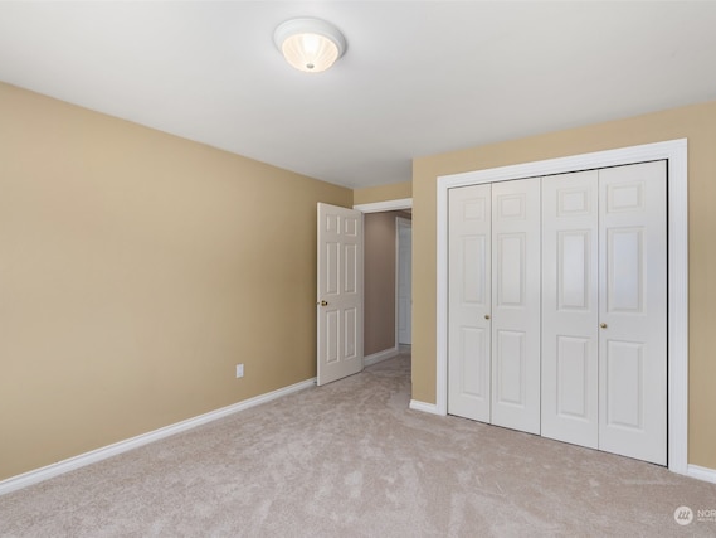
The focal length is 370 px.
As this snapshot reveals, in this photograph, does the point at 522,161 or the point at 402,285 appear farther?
the point at 402,285

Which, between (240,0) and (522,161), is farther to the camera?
(522,161)

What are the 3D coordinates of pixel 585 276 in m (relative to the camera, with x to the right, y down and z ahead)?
(1.66, 0.06, 2.66)

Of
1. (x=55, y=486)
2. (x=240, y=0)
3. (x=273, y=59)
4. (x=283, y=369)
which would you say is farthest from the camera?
(x=283, y=369)

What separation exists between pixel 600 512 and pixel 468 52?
2.46 m

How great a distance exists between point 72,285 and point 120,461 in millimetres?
1213

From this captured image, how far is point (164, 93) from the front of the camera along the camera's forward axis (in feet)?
7.46

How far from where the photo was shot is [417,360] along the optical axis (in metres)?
3.44

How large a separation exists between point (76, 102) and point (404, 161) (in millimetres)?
2550

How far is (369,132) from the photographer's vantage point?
2839mm

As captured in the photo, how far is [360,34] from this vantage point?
1.66m

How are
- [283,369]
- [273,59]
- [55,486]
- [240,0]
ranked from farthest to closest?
[283,369]
[55,486]
[273,59]
[240,0]

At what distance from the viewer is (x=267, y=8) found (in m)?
1.51

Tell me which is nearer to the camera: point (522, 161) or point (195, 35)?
point (195, 35)

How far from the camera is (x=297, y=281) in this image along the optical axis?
4084mm

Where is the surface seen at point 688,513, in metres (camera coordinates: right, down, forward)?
(1.74, 1.28, 1.90)

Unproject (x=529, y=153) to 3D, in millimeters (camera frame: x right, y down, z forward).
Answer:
(1357, -917, 2892)

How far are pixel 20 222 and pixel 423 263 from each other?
2.87 m

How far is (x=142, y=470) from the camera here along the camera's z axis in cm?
239

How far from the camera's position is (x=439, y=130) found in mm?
2770

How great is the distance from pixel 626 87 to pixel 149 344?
11.8ft

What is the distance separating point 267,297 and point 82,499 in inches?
79.8

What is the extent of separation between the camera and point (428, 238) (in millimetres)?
3371
